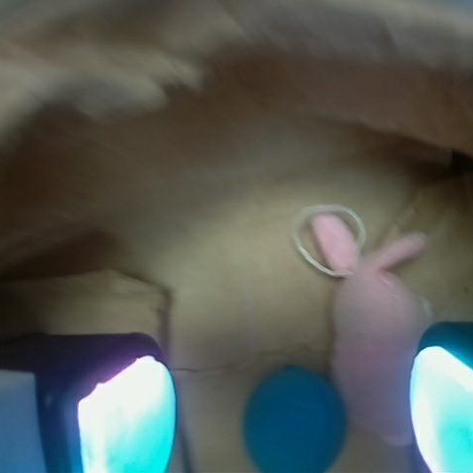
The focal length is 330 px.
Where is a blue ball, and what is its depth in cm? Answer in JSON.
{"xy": [296, 422], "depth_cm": 11.3}
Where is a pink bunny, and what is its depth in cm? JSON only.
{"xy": [371, 330], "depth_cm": 11.5}
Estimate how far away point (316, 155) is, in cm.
14.1
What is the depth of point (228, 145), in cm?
13.1
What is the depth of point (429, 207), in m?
0.143
